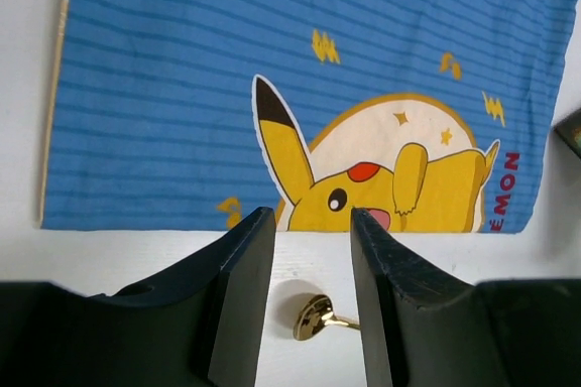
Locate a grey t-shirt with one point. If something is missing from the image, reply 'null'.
null

gold spoon visible?
yes

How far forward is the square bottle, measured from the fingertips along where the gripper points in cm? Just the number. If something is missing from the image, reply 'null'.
null

